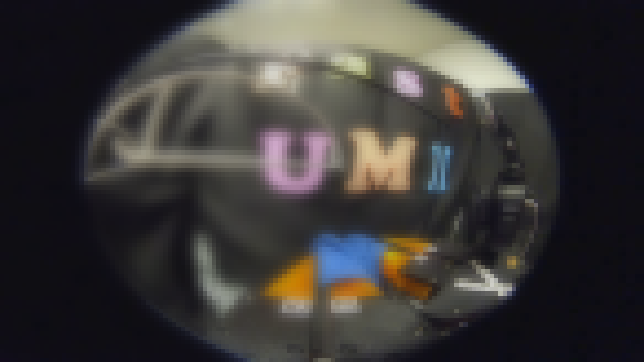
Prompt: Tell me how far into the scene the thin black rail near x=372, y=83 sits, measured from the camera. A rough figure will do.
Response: 0.20 m

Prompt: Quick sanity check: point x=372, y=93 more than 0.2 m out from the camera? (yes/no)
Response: yes

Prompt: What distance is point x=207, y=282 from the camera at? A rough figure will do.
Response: 0.77 m

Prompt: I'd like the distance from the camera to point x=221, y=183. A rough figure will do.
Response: 0.65 m

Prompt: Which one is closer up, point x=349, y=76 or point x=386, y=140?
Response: point x=349, y=76

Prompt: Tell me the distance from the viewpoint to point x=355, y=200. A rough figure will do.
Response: 0.66 m

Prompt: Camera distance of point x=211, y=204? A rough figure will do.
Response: 0.66 m

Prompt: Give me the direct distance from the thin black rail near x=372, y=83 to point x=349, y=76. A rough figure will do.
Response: 0.05 m

